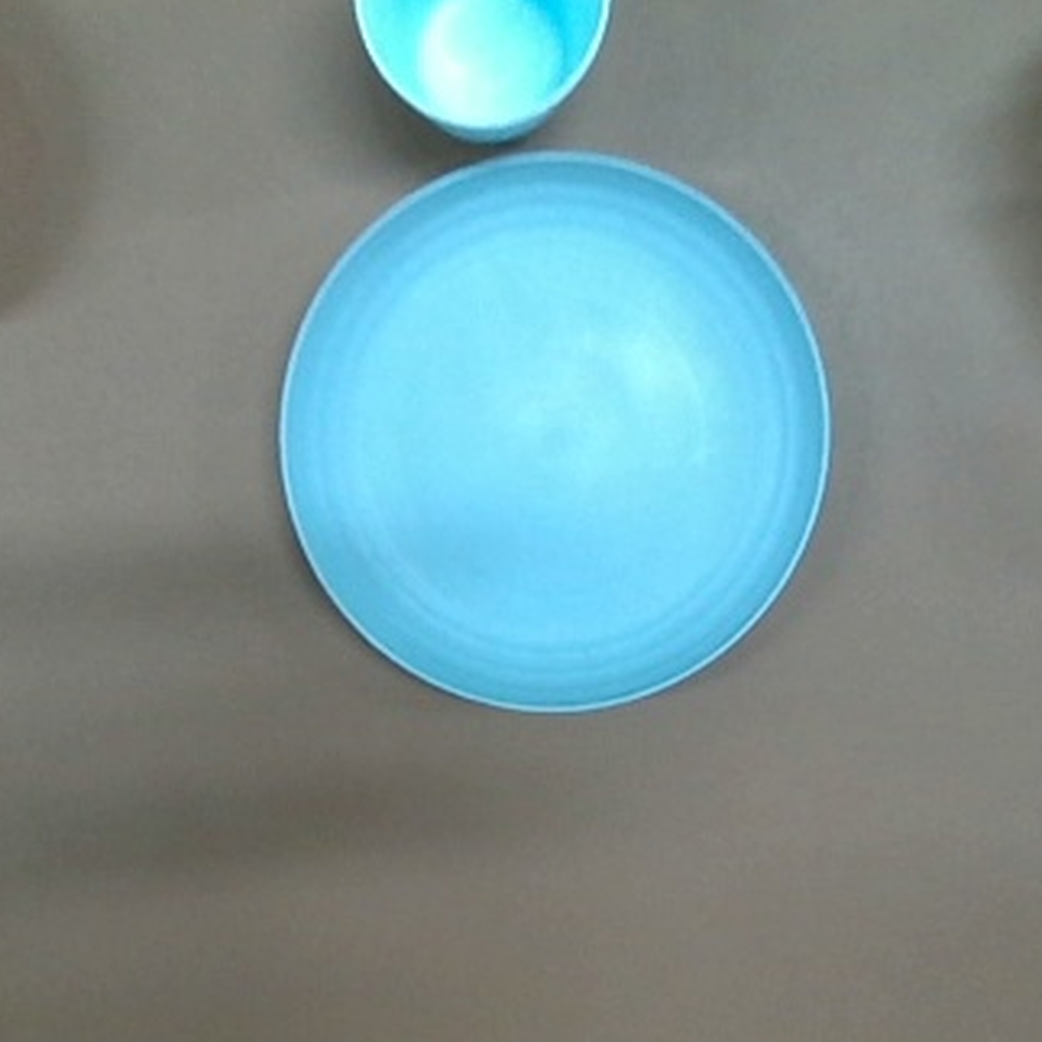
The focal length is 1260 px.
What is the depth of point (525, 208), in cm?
45.3
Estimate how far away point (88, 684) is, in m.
0.497
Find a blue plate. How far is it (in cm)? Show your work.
Location: (558, 432)
Opposite edges: (554, 153), (554, 713)
Span in pixels = 713 − 153 = 560 px
Actual span ≈ 20.3 cm
Depth = focal length × actual span ÷ span in pixels = 1260 × 20.3 ÷ 560 = 45.7 cm
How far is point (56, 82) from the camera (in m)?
0.450
